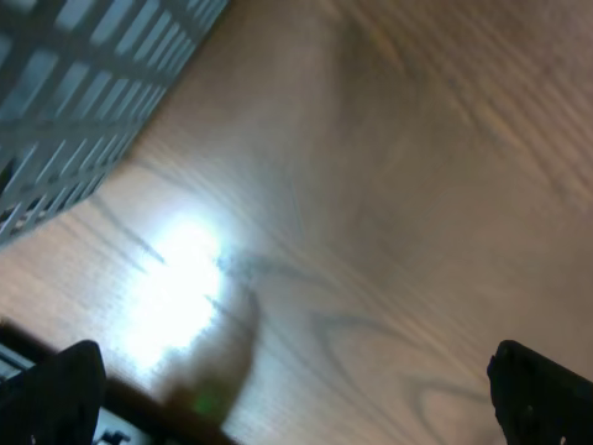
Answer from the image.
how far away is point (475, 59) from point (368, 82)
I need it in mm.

88 millimeters

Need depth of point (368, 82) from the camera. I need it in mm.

328 millimeters

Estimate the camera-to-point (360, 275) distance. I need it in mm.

361 millimeters

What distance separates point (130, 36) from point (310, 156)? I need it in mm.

191 millimeters

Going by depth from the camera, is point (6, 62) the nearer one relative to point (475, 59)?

yes

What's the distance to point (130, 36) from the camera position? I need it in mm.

168 millimeters

